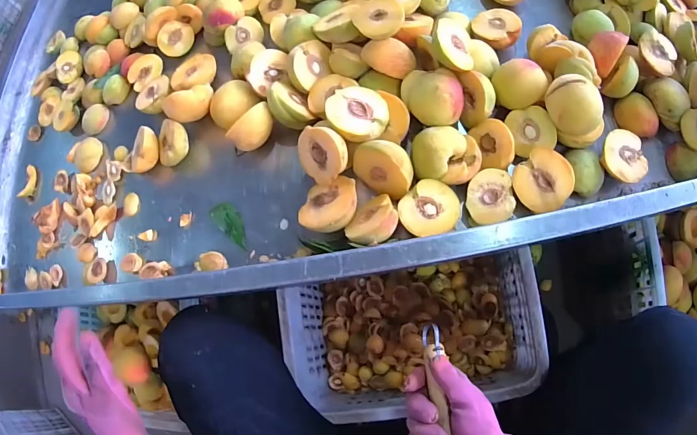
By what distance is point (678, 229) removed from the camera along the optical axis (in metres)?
0.539

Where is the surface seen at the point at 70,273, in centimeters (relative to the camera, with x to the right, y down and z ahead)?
(-44.9, 9.3, 52.5)

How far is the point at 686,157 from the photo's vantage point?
0.358 metres

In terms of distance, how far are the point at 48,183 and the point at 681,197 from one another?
97.9cm

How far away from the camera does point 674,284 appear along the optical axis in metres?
0.502

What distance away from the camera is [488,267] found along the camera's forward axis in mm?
668

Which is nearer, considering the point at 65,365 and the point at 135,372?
the point at 65,365

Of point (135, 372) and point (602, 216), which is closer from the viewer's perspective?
point (602, 216)

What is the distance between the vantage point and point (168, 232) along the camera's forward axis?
1.648 ft

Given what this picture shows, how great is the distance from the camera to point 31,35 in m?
0.753

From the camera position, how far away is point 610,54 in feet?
1.209

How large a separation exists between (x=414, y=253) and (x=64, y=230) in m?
0.582

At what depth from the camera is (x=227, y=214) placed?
1.550 feet

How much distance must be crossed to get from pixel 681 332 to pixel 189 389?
54.3 centimetres

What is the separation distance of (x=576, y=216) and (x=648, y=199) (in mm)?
93

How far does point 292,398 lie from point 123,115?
52.9 cm

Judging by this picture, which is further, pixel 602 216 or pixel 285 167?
pixel 285 167

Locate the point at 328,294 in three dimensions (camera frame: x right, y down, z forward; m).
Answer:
(-0.037, 0.143, 0.731)

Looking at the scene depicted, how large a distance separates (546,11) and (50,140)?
92.6cm

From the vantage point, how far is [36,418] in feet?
2.577

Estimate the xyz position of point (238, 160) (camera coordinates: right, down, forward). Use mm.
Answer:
(-146, -76, 512)
